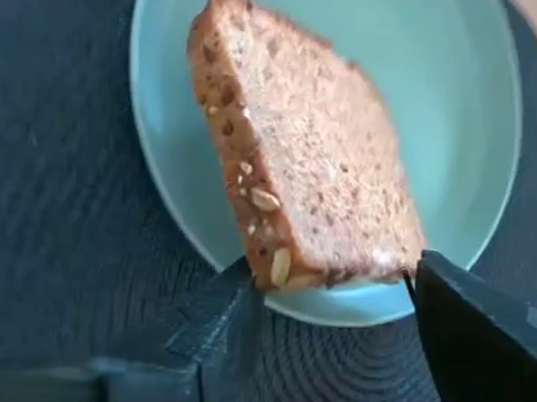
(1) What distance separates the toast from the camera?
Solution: Measured from the camera, the toast is 113 mm away.
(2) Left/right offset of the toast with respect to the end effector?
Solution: The arm's lateral step to align the jaws with the toast is 8 mm to the left.
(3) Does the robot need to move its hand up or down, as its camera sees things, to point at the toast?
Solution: In the gripper's camera frame, the direction toward the toast is up.
